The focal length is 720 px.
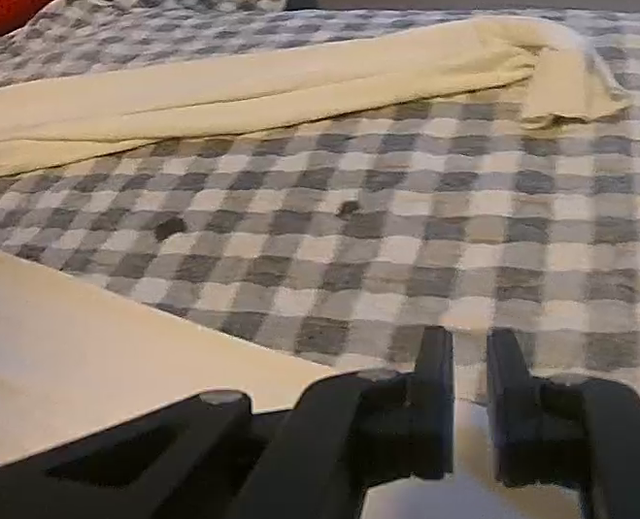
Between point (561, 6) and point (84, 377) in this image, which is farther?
point (561, 6)

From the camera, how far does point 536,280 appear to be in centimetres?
25.5

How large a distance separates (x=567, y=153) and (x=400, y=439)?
0.817 feet

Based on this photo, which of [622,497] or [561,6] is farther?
[561,6]

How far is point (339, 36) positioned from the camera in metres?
0.469

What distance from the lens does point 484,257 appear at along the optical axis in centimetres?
27.1

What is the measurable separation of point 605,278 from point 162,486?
212 mm

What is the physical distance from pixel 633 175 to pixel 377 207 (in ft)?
0.367

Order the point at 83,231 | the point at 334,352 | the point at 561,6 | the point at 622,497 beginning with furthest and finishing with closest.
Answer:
the point at 561,6 > the point at 83,231 > the point at 334,352 > the point at 622,497

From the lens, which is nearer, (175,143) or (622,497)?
(622,497)

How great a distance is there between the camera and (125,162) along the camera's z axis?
15.68 inches

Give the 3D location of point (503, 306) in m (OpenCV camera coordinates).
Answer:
(0.064, 0.017, 0.249)

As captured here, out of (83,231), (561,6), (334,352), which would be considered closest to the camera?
(334,352)

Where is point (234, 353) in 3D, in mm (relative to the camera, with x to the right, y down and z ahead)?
(-32, 35, 264)

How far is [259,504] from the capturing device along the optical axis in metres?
0.069

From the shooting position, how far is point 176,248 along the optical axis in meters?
0.324

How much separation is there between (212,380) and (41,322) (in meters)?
0.095

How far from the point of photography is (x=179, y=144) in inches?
15.69

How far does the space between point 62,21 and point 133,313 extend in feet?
1.506

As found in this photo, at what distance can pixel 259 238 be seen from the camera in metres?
0.314

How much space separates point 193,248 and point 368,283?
8.8 centimetres

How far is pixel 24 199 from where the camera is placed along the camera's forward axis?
392 mm

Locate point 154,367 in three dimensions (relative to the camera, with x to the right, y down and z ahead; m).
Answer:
(-0.063, 0.041, 0.266)
